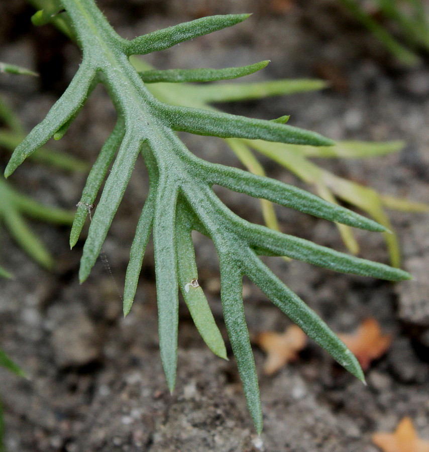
Question: Looking at this photo, what's the depth of the dead leaf fragment @ (367,342)? [inches]
Answer: I'd estimate 4.1 in.

